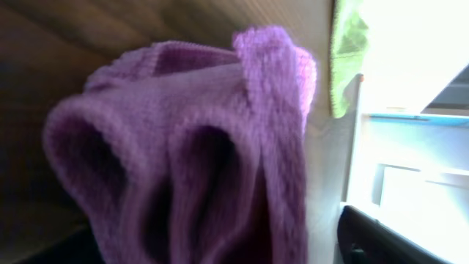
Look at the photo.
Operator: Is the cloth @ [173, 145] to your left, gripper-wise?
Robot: yes
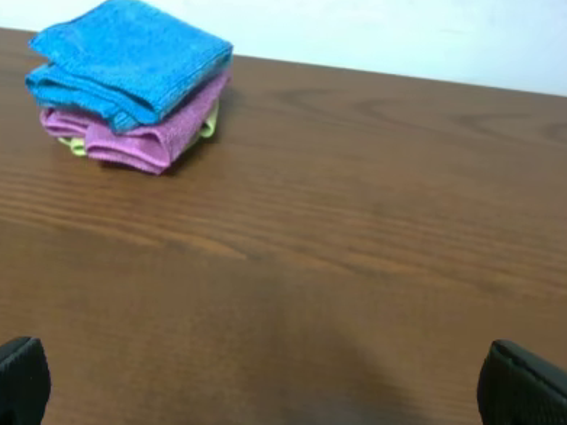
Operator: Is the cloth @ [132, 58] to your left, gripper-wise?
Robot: yes
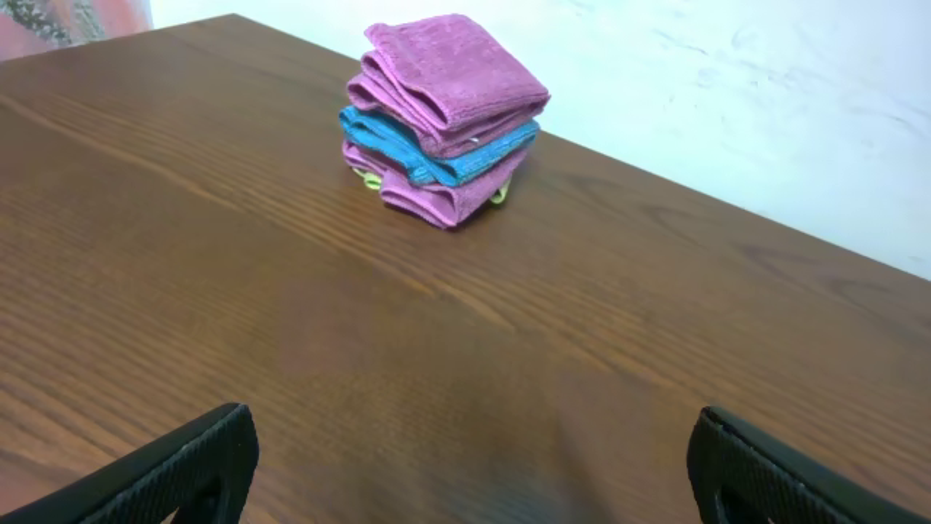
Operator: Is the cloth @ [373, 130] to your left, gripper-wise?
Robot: yes
